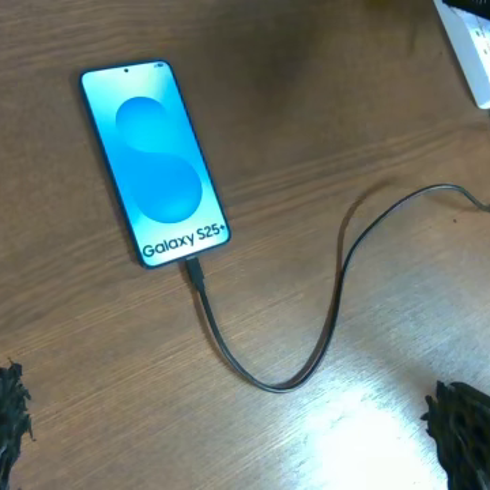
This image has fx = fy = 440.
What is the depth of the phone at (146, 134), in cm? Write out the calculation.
Real span ~ 15.9 cm
Opposite edges: (123, 66), (188, 257)
Apparent span = sqrt((188 - 123)**2 + (257 - 66)**2) = 202 px
Distance from the camera = focal length * real span / apparent span = 440 * 15.9 / 202 = 34.6 cm
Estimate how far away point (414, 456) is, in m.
0.398
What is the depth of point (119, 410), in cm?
31.0
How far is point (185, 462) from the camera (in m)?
0.322
